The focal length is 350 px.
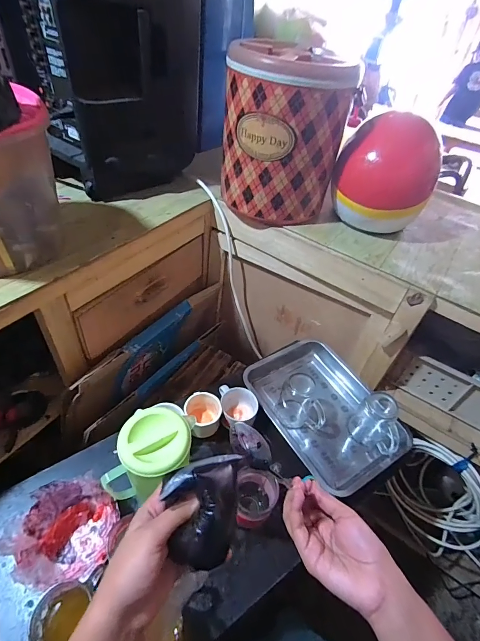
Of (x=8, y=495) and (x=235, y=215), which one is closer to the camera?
(x=8, y=495)

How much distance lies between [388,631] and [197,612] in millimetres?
376

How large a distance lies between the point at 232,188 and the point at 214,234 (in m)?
0.174

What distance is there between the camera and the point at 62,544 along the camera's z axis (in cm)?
58.2

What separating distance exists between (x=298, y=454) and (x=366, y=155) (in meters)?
0.668

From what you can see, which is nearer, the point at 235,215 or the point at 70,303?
the point at 70,303

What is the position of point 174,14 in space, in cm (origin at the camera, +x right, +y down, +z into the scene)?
(-12.7, -59.3, 67.3)

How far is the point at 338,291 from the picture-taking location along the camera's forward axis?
2.831 ft

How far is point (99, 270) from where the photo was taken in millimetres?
695

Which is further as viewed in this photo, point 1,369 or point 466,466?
point 466,466

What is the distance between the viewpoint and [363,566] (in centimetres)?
32.0

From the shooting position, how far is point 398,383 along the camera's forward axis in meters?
0.937

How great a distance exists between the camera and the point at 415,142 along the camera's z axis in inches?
29.32

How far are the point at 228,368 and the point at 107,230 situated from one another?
1.743 feet

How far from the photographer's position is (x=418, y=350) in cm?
99.4

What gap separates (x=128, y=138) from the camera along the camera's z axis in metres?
0.790

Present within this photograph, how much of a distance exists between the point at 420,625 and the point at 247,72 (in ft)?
2.749

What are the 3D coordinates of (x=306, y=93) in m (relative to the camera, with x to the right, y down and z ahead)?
(0.124, -0.424, 0.649)

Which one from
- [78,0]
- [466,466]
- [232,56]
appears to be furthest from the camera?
[466,466]

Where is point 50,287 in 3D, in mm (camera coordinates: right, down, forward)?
(-345, -59, 632)

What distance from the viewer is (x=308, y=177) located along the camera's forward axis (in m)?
0.772

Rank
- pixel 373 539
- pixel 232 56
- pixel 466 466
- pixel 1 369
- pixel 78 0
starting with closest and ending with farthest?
1. pixel 373 539
2. pixel 78 0
3. pixel 232 56
4. pixel 1 369
5. pixel 466 466

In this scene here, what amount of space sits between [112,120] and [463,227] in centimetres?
92.6
